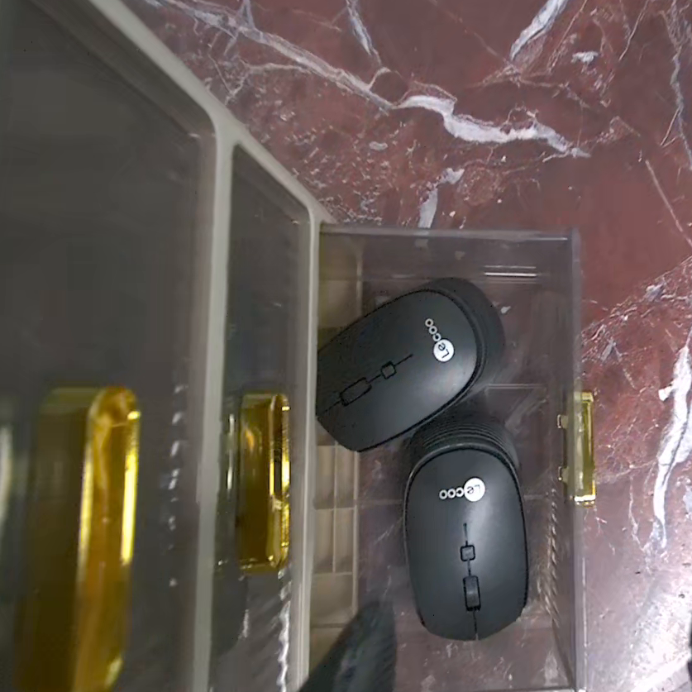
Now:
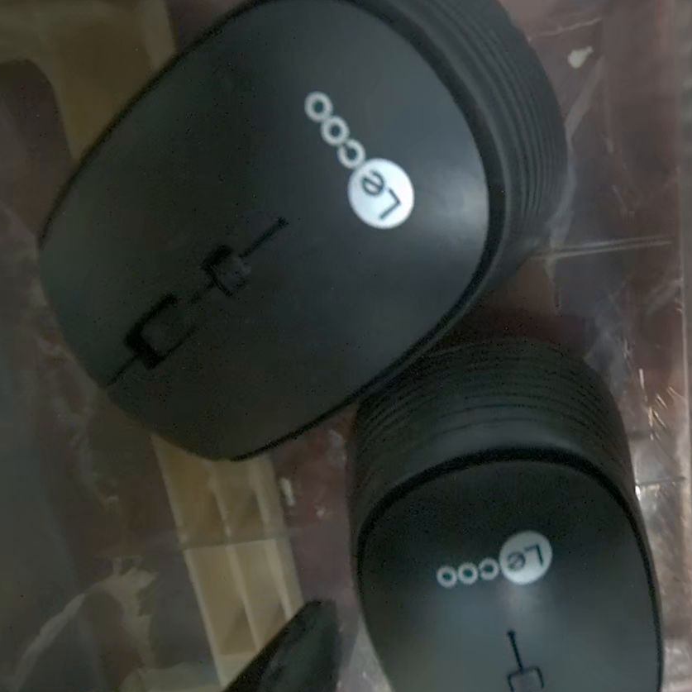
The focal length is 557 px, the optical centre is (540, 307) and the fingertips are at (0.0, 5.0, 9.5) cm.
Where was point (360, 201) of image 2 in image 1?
[437, 352]
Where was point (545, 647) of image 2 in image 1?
[477, 536]
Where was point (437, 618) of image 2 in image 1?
[439, 506]
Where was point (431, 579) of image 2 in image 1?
[437, 494]
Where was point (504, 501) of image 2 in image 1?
[467, 465]
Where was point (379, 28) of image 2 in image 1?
[449, 301]
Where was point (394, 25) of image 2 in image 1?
[453, 301]
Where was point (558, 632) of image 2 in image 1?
[483, 528]
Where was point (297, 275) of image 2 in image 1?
[411, 373]
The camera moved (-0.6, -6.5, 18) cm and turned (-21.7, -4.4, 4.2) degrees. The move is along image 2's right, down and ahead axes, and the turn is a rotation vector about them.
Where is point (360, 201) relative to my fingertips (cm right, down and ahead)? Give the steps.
Same point in image 1: (437, 352)
Lens distortion: small
Corrected for the turn = (437, 352) rotated by (21.7, 4.4, -4.2) degrees = (474, 143)
Shift in x = 474 - 360 = 114 px
Pixels from centre = 474 - 540 = -66 px
Depth = (focal length * move right - pixels from centre * move ahead) / shift = (557 * (-0.6) - (-66) * 18) / 114 = (-334.2 - (-1188)) / 114 = 853.8 / 114 = 7.5 cm
Right of the camera = (x - centre x) * depth / focal length = (360 - 540) * 7.5 / 557 = -2.4 cm
Down from the camera = (y - centre y) * depth / focal length = (201 - 307) * 7.5 / 557 = -1.4 cm
From the fingertips = (right, down, depth) - fingertips = (-2.4, -1.4, 7.5) - (0.0, 5.0, 9.5) = (-2.4, -6.4, -2.0) cm
Is that point where the fingertips would close? no
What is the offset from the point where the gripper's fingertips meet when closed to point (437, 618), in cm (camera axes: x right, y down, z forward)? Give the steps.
Same point in image 1: (439, 506)
Lens distortion: small
Corrected for the turn = (439, 506) rotated by (21.7, 4.4, -4.2) degrees = (494, 291)
Shift in y = 291 - 618 = -327 px
Pixels from centre = 291 - 307 = -16 px
Depth = (focal length * move down - pixels from centre * move ahead) / shift = (557 * (-6.5) - (-16) * 18) / (-327) = (-3620.5 - (-288)) / (-327) = -3332.5 / (-327) = 10.2 cm
Right of the camera ≈ -1.9 cm
Down from the camera ≈ 5.4 cm
From the fingertips = (right, down, depth) - fingertips = (-1.9, 5.4, 10.2) - (0.0, 5.0, 9.5) = (-1.9, 0.4, 0.7) cm
Is that point where the fingertips would close? yes
